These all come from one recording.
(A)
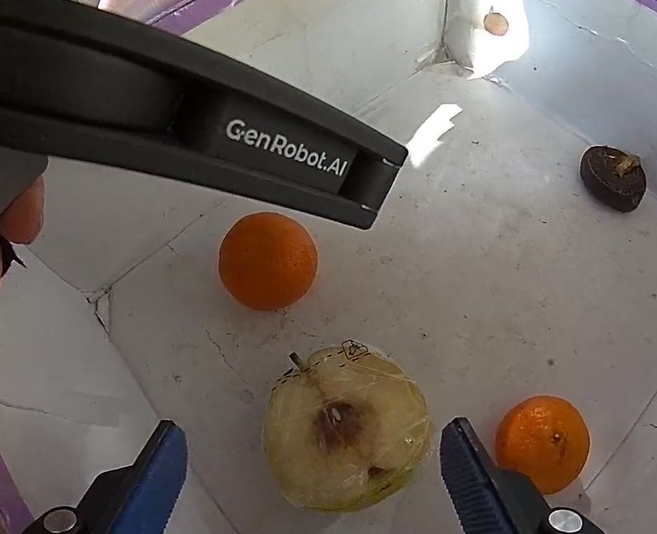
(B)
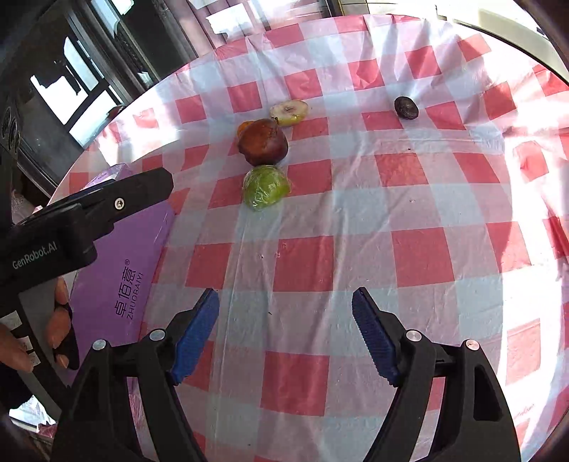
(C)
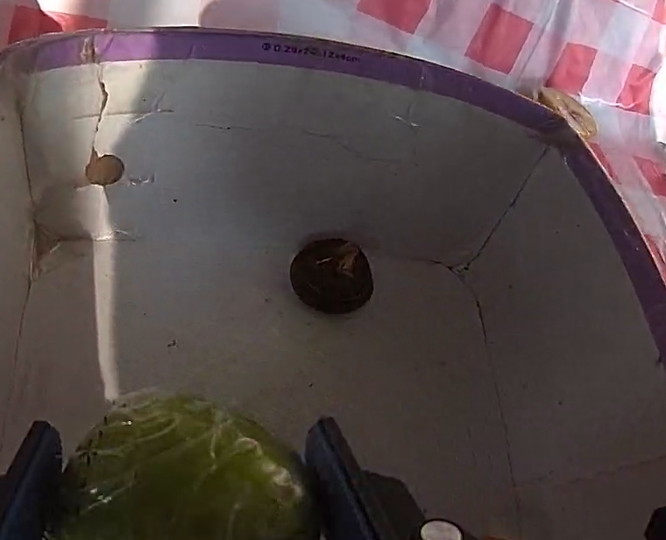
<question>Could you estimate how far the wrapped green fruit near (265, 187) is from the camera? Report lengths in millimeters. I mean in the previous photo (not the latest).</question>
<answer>237 millimeters</answer>
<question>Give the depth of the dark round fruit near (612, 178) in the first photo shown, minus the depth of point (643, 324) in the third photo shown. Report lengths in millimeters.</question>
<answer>29 millimeters</answer>
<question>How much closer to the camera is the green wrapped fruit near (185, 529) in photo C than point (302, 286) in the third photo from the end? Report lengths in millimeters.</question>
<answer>121 millimeters</answer>
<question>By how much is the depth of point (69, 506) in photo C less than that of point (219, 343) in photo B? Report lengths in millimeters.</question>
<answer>106 millimeters</answer>
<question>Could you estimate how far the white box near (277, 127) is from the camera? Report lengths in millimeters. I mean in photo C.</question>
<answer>230 millimeters</answer>
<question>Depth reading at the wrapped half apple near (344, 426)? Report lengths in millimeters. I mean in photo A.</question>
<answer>160 millimeters</answer>
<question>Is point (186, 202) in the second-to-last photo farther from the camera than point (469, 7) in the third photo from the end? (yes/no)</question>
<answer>yes</answer>
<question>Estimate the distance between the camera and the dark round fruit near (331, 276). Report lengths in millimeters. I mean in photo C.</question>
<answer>260 millimeters</answer>
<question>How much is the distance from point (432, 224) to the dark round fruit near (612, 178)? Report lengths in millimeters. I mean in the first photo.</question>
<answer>108 millimeters</answer>
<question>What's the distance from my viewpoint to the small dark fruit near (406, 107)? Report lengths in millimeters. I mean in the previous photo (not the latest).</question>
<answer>247 millimeters</answer>
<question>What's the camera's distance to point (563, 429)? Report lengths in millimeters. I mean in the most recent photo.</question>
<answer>229 millimeters</answer>
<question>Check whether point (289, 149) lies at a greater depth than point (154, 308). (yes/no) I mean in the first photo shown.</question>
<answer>no</answer>
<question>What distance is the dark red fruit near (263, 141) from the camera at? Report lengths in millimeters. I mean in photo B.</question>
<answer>242 millimeters</answer>
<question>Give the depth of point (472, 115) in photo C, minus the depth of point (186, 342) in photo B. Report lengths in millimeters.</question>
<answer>164 millimeters</answer>
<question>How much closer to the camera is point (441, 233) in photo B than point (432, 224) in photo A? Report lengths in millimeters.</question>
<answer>68 millimeters</answer>
